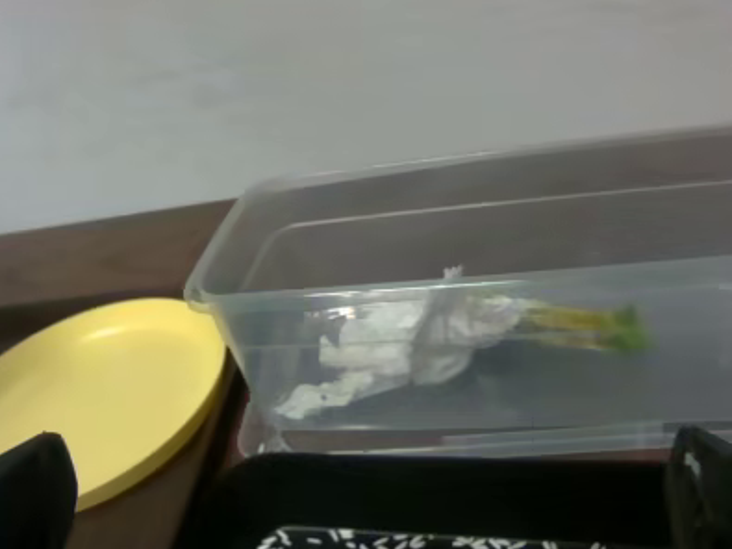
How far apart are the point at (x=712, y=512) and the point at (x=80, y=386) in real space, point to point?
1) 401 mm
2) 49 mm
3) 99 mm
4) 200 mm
1
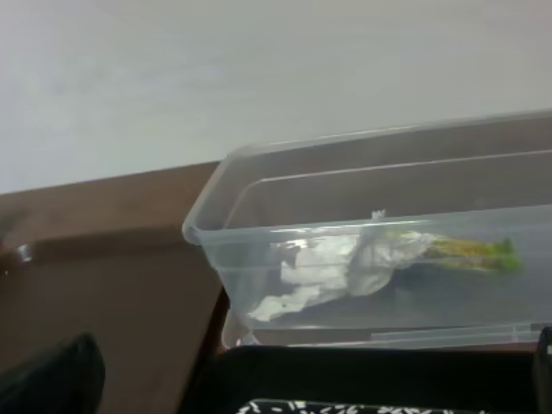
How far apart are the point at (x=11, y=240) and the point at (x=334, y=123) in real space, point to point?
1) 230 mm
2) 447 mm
2
